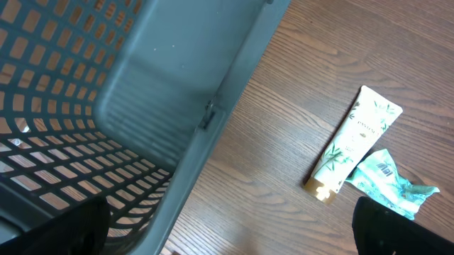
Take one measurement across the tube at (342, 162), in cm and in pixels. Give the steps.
Actual size ≈ 21.3 cm
Opposite edges: (320, 200), (383, 97)
Size in the image = √((383 − 320)² + (200 − 97)²) = 121 px
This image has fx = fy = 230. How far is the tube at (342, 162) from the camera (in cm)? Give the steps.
Distance = focal length × actual size ÷ size in the image = 230 × 21.3 ÷ 121 = 40.5 cm
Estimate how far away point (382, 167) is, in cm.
38.1
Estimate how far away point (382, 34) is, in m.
0.411
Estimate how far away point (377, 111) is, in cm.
39.2
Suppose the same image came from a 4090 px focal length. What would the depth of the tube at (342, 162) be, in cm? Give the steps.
Distance = focal length × actual size ÷ size in the image = 4090 × 21.3 ÷ 121 = 720.0 cm
